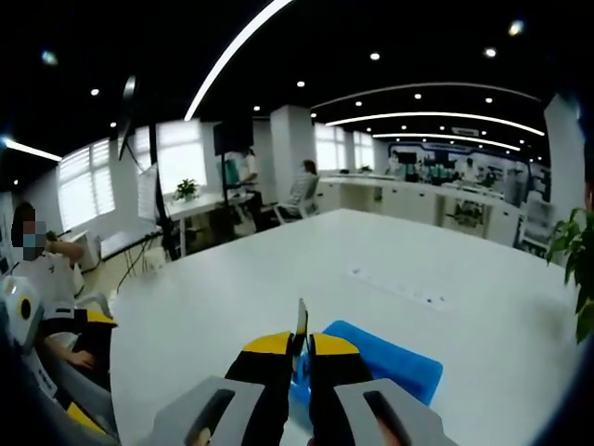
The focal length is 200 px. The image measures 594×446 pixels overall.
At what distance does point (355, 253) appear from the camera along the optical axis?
57.7 cm

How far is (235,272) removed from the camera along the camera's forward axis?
1.683ft

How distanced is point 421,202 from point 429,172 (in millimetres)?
3092

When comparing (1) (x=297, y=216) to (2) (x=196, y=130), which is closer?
(1) (x=297, y=216)

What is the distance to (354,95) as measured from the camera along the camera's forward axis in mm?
3187

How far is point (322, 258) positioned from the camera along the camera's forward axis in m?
0.56

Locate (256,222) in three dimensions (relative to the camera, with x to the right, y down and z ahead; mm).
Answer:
(-591, -202, 2623)

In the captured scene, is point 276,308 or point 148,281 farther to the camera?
point 148,281

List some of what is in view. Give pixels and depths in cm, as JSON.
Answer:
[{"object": "container", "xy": [380, 367], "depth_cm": 21.0}]

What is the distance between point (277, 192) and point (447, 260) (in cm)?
470.1

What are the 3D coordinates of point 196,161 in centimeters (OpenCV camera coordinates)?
(-248.7, -182.6, 398.1)

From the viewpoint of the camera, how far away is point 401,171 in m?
4.88

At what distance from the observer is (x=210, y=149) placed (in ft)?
13.50

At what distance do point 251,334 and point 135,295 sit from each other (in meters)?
0.39

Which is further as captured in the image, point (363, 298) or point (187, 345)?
point (363, 298)

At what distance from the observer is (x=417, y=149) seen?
4.80 metres

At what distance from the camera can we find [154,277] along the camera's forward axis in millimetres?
491

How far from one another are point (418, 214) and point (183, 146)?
15.986 feet
